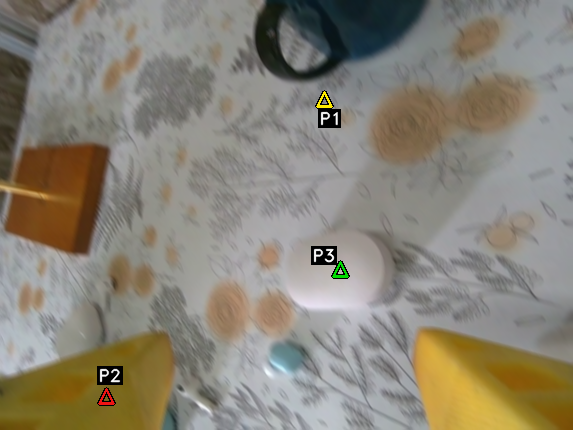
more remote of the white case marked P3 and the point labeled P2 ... The white case marked P3.
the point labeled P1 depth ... 23.4cm.
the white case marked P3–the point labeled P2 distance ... 13.1cm.
